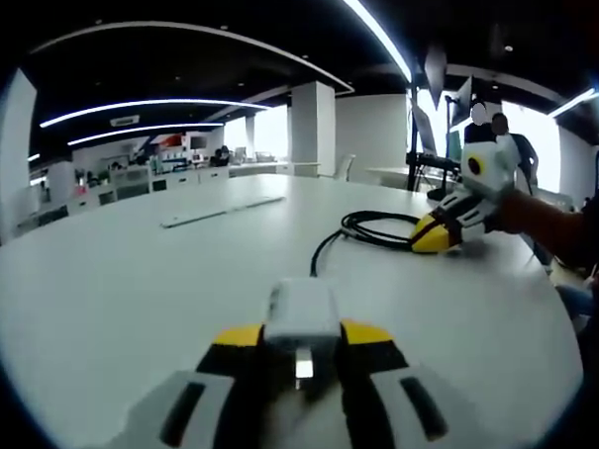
Prompt: Which is nearer in depth, the flat pale strip at pixel x=222, y=210 or the white charger adapter at pixel x=302, y=311?
Response: The white charger adapter

Prompt: Which is nearer in depth, the surface at x=253, y=103 or the surface at x=198, y=101?
Response: The surface at x=198, y=101

Prompt: Which is nearer in depth, the surface at x=469, y=157 or the surface at x=124, y=225?
Response: The surface at x=469, y=157

Prompt: Which is nearer in depth, the surface at x=301, y=199 or the surface at x=221, y=172?
Response: The surface at x=301, y=199

Prompt: Checking: how far is the surface at x=350, y=76 from my camera right now?
Response: 361.5 centimeters

Prompt: Compute the norm of the vector from the surface at x=124, y=225 to the flat pale strip at pixel x=222, y=210.
Response: 23.1 centimeters

Prompt: Tell me how far it is between the white charger adapter at pixel x=302, y=311 and the surface at x=350, y=76.
Response: 488.1 centimeters

